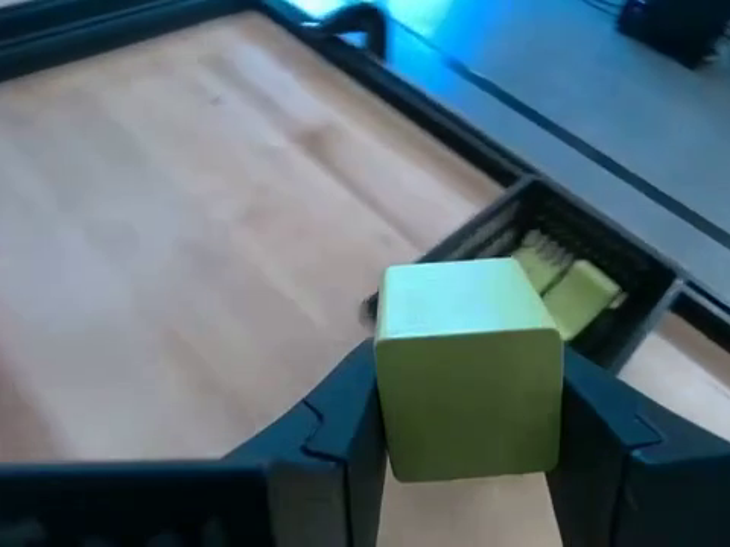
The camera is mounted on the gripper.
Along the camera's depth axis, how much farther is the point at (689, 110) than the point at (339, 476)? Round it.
roughly 2.04 m

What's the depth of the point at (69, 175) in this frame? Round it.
roughly 0.37 m

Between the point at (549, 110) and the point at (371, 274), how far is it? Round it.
roughly 1.99 m

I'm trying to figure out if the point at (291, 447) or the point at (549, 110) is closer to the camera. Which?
the point at (291, 447)

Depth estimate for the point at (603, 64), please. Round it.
roughly 2.28 m

